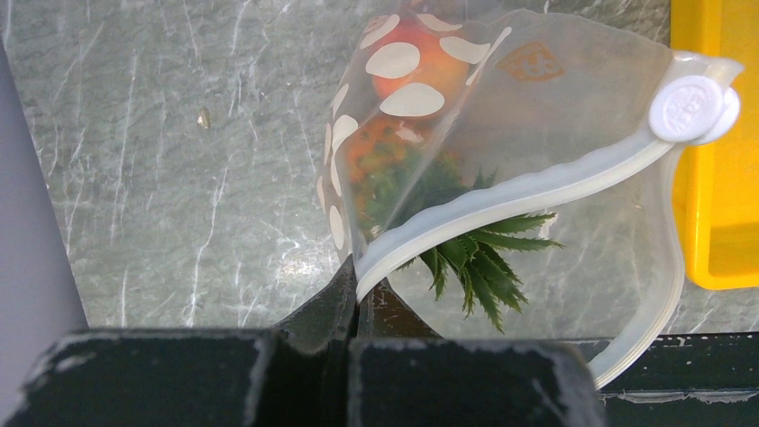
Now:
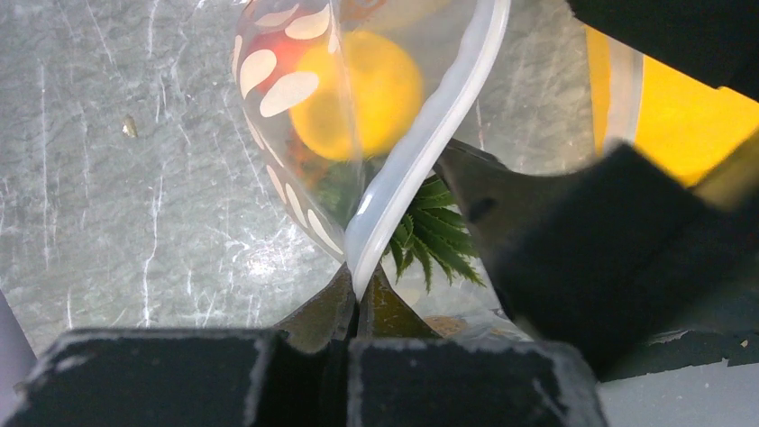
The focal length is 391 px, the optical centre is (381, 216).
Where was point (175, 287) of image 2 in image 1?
[223, 277]
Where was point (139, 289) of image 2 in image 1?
[190, 274]
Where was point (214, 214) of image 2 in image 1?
[271, 210]
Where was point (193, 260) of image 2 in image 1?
[244, 253]
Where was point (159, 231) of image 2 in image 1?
[216, 221]
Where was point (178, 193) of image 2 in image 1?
[240, 185]
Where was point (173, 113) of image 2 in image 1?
[246, 109]
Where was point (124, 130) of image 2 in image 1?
[199, 121]
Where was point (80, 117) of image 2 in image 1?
[161, 105]
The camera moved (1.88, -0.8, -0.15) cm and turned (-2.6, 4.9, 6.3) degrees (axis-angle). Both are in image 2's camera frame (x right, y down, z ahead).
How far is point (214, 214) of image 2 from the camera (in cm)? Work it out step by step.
In image 1: (271, 210)
Lens distortion: small
With the camera's turn undone = (271, 210) rotated by (2.6, -4.9, -6.3) degrees = (233, 206)
Shift in x = 233 - 214 = 19 px
Pixels from centre = 233 - 381 = -148 px
Depth = (focal length × move right - pixels from centre × move ahead) / shift = (391 × 1.88 - (-148) × (-0.15)) / 19 = (735.08 - 22.2) / 19 = 712.88 / 19 = 37.5 cm
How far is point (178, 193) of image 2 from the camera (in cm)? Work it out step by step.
In image 1: (240, 185)
Lens distortion: small
With the camera's turn undone = (240, 185) rotated by (2.6, -4.9, -6.3) degrees = (197, 184)
Shift in x = 197 - 178 = 19 px
Pixels from centre = 197 - 381 = -184 px
Depth = (focal length × move right - pixels from centre × move ahead) / shift = (391 × 1.88 - (-184) × (-0.15)) / 19 = (735.08 - 27.6) / 19 = 707.48 / 19 = 37.2 cm
